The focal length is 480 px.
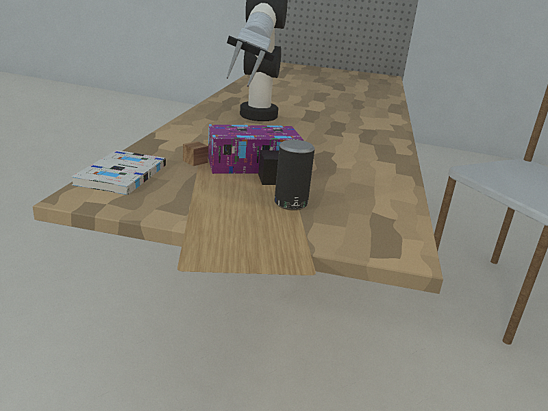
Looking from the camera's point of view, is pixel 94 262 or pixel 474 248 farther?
pixel 474 248

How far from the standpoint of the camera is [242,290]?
1.70m

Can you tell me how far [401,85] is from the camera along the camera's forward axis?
220.7cm

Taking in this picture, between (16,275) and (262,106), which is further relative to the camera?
(16,275)

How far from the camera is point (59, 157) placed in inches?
106.44

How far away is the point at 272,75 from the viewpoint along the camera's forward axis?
142.8cm

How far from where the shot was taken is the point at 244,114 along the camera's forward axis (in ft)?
4.82

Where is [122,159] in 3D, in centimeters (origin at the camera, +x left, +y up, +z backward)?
(32.8, 10.0, -103.3)

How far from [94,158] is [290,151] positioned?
2.15 m

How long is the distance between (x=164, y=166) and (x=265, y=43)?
40.5 centimetres

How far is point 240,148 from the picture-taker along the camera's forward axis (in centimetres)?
103.6

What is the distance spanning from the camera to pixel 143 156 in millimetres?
1059

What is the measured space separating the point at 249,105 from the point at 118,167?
0.59 m

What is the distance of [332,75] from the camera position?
2.30 meters

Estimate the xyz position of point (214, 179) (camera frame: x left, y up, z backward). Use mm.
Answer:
(126, 56, -1022)

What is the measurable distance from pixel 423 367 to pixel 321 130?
0.77 meters

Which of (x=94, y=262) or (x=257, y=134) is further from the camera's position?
(x=94, y=262)
